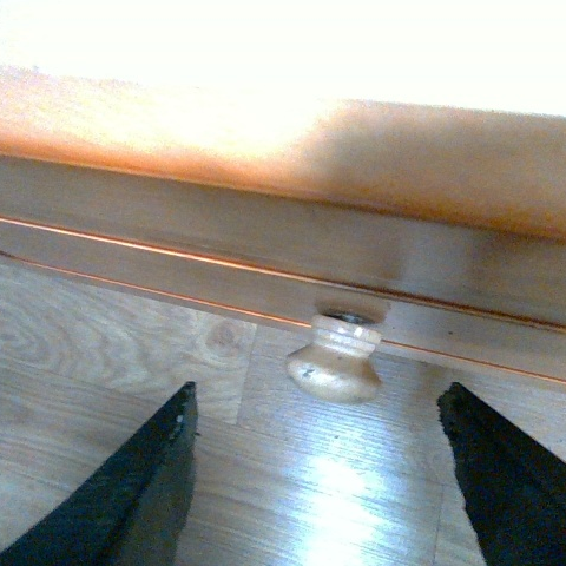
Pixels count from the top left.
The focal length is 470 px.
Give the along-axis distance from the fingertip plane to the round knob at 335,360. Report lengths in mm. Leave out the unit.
15
